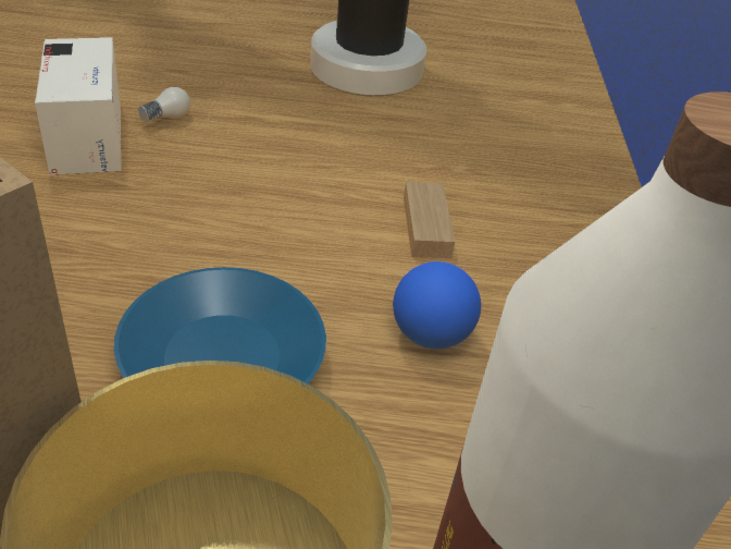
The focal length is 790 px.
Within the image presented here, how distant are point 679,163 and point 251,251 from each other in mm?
455

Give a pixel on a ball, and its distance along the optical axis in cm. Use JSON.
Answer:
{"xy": [436, 305], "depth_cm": 52.5}

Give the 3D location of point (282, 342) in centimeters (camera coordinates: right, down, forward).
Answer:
(-5.8, 4.7, 54.7)

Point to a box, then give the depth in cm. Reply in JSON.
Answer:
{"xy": [79, 106], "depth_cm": 64.2}

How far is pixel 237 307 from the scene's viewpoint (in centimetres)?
56.7

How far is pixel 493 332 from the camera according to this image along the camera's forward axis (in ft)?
1.92

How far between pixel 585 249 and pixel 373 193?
47.7 cm

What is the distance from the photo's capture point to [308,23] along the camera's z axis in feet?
3.14

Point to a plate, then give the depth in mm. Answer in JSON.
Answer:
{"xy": [222, 324], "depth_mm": 558}

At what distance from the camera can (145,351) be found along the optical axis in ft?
1.71

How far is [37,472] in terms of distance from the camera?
36.1 centimetres

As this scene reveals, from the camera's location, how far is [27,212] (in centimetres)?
31.2

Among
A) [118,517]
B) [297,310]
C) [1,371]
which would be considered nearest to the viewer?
[1,371]

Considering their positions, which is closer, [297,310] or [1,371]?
[1,371]

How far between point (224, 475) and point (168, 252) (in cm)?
21.7

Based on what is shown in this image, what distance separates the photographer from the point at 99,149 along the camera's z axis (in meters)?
0.67

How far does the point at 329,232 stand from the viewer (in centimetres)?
65.4

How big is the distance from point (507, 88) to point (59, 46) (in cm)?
46.6

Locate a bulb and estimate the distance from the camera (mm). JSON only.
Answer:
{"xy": [166, 106], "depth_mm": 743}

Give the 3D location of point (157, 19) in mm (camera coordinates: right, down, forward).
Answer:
(-249, -305, 931)
